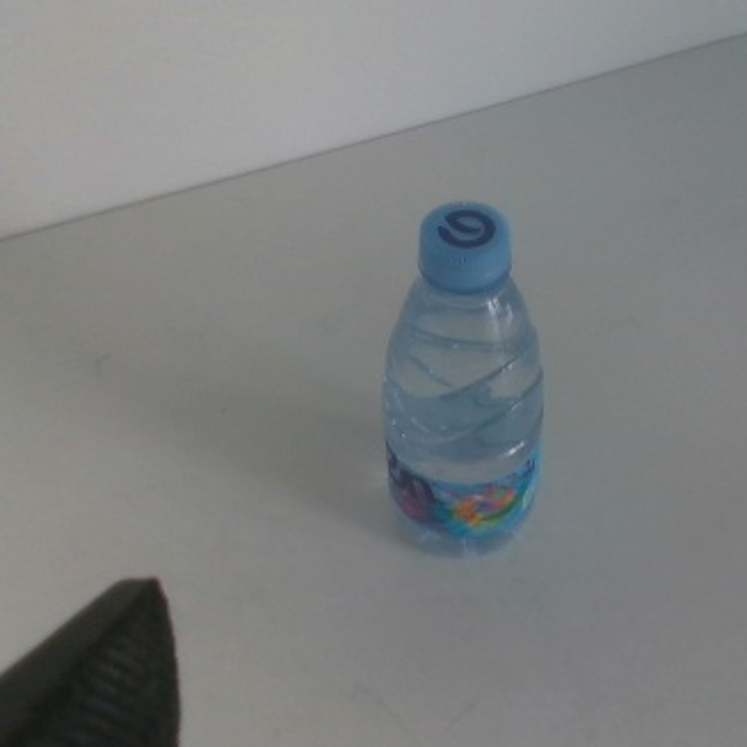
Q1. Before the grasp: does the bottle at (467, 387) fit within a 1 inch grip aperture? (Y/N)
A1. N

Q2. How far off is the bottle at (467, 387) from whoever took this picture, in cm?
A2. 35.9 centimetres

